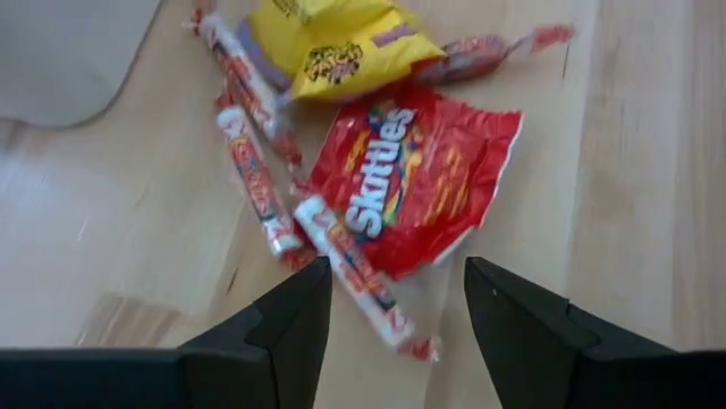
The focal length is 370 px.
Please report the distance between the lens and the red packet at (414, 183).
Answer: 14.3 cm.
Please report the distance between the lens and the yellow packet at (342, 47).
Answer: 14.1 cm.
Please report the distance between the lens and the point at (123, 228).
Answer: 14.4 cm.
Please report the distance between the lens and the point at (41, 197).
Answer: 14.6 cm.
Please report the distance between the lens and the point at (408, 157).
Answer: 14.7 cm.
